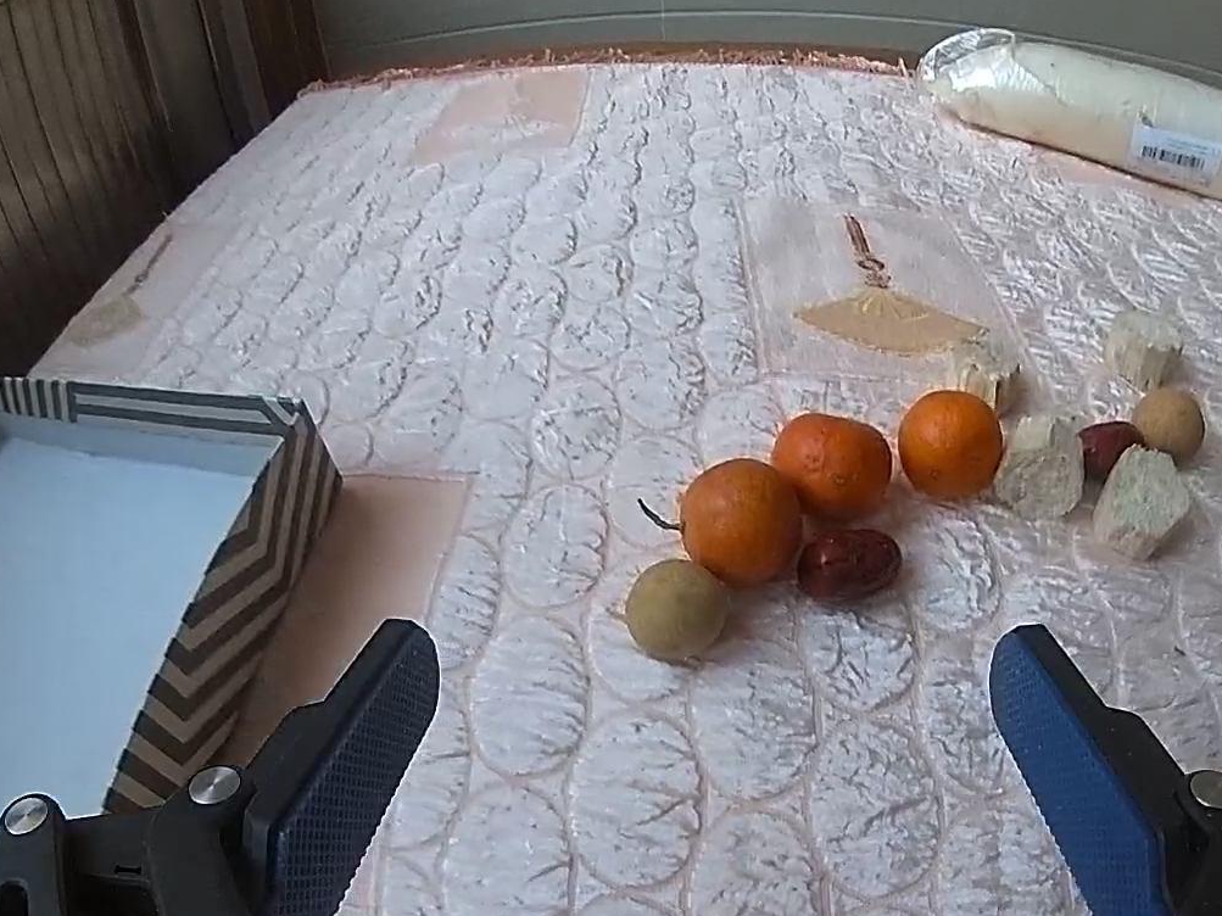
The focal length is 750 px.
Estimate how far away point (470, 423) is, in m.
0.246
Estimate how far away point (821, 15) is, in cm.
67.5
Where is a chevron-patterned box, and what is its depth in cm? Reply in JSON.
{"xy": [238, 571], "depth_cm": 16.6}
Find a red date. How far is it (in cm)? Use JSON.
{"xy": [849, 562], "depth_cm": 18.7}
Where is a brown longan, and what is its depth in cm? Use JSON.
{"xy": [676, 610], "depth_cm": 17.5}
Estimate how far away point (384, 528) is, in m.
0.212
